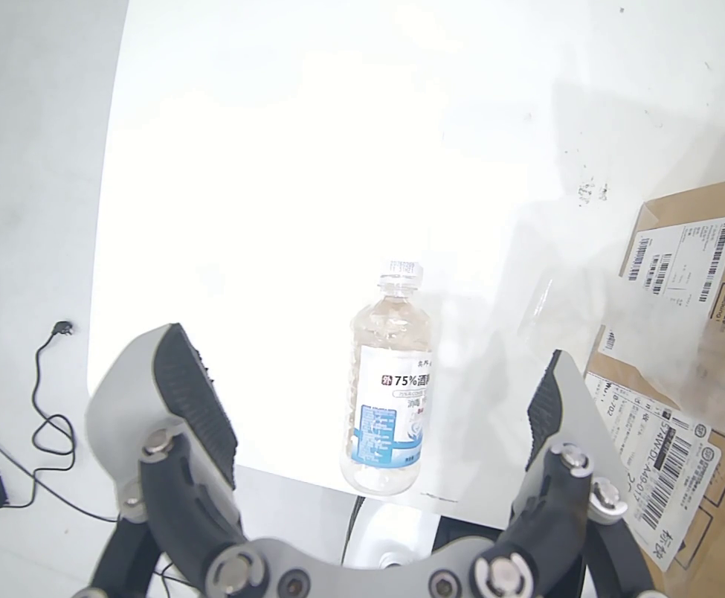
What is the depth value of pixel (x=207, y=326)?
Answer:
About 0.33 m.
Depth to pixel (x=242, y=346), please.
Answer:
It's about 0.33 m away.
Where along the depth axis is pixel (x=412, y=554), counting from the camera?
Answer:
Depth: 0.61 m.
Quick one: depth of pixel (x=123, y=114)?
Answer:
Close to 0.32 m.
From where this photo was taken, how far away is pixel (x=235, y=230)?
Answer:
Roughly 0.32 m.
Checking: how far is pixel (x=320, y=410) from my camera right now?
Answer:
It's about 0.32 m away.
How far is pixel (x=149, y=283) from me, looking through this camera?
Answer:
Approximately 0.33 m.
